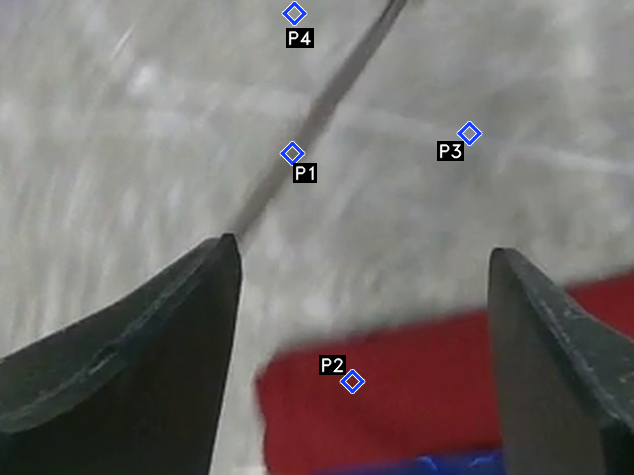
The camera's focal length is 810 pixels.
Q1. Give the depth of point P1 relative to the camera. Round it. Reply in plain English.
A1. Maybe 44 centimeters.

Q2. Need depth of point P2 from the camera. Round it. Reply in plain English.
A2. Roughly 39 centimeters.

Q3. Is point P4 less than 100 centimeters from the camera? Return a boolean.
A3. True

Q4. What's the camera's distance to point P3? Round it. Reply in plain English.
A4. Looks like 39 centimeters.

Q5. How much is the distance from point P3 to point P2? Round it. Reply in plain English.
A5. Around 13 centimeters, point to point.

